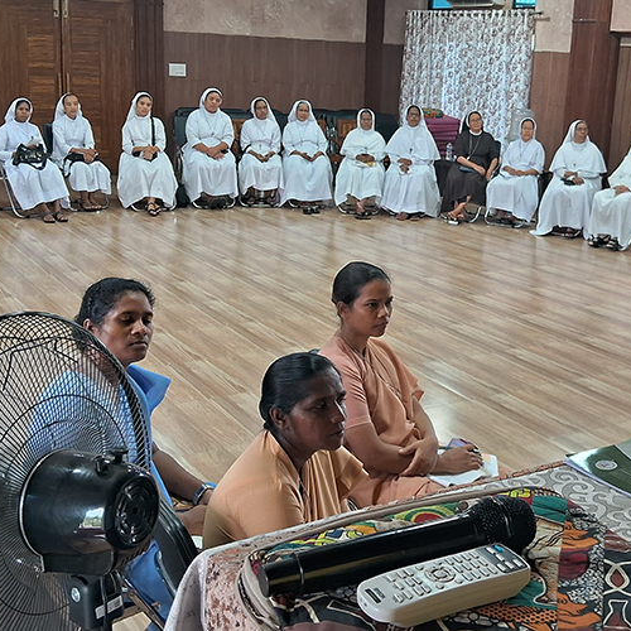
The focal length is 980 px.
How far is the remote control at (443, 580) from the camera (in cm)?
112.3
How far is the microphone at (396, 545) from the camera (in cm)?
118.0
